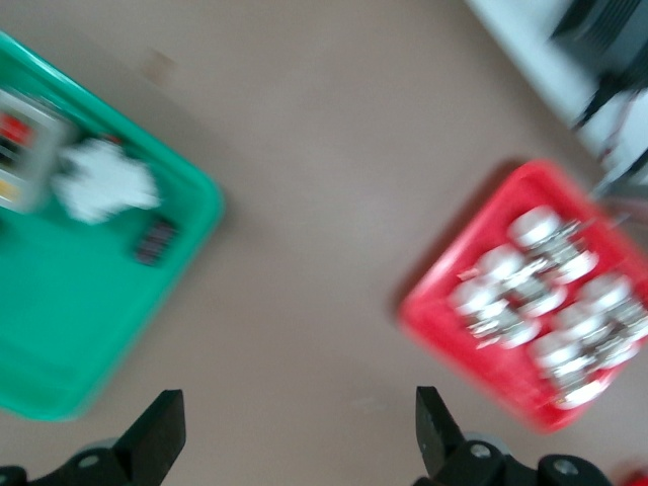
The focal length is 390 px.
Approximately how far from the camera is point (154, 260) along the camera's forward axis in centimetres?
42.2

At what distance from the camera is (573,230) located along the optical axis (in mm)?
489

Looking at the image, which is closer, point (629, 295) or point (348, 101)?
point (348, 101)

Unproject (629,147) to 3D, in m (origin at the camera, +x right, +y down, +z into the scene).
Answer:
(0.383, -0.127, 0.494)

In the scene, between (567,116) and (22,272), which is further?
(567,116)

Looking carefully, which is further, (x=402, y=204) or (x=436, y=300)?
(x=436, y=300)

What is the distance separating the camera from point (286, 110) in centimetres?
42.4

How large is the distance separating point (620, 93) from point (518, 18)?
0.150 metres

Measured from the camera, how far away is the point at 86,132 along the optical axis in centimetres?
39.2

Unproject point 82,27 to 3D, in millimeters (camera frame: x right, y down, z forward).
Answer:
(-236, -212, 375)

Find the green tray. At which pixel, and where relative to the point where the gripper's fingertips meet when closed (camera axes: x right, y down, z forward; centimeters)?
(72, 334), offset (-28.0, 3.7, 27.9)

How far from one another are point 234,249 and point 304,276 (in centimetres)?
8.9

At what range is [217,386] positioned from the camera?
1.611ft

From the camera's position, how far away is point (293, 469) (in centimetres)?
54.0

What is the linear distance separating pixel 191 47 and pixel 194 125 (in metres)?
0.076

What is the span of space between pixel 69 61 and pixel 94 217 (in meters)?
0.154

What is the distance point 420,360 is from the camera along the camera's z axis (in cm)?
53.0

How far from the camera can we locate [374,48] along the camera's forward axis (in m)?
0.423
